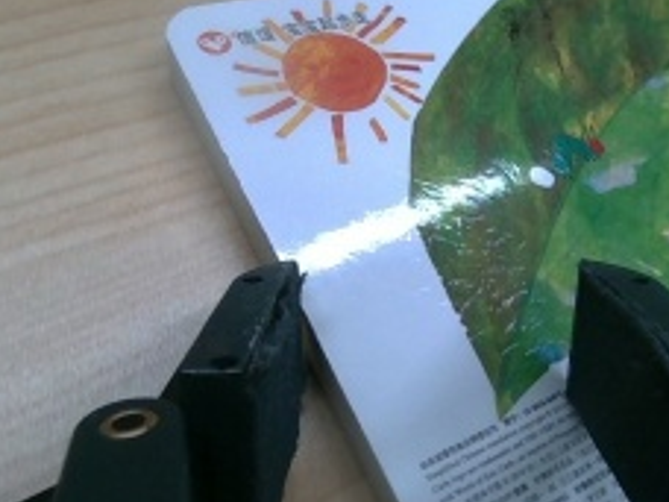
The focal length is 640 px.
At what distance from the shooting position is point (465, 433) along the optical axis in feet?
0.340

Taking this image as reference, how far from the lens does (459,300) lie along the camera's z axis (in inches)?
4.00

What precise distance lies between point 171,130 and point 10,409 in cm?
6.3

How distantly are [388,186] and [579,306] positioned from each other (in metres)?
0.042

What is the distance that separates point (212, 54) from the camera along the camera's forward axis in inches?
5.45

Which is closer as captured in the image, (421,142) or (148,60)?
(421,142)

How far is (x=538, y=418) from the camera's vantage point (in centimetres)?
9.3

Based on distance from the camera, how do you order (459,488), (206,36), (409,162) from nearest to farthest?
(459,488), (409,162), (206,36)

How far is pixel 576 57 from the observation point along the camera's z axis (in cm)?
15.4

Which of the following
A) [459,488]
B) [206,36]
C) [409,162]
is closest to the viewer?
[459,488]

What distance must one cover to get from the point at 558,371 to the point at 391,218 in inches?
1.47

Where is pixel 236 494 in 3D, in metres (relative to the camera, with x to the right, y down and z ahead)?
(-0.011, 0.027, 0.069)

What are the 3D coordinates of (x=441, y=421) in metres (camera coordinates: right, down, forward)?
(0.018, 0.028, 0.104)

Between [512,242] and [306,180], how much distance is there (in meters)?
0.041

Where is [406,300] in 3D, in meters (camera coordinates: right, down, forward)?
(0.012, 0.008, 0.100)

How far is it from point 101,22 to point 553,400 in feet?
0.412

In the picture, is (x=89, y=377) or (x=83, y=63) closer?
(x=89, y=377)

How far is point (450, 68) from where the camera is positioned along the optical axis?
0.146 m

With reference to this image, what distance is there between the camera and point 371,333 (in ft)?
0.318

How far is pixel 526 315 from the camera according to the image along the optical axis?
0.332 feet

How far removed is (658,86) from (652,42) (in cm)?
1.6

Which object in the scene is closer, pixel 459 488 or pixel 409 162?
pixel 459 488

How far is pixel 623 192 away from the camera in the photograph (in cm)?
13.4
